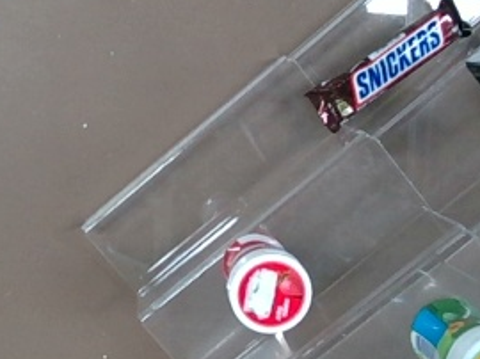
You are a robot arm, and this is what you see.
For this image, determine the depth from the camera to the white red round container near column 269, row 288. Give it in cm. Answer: 40.7cm
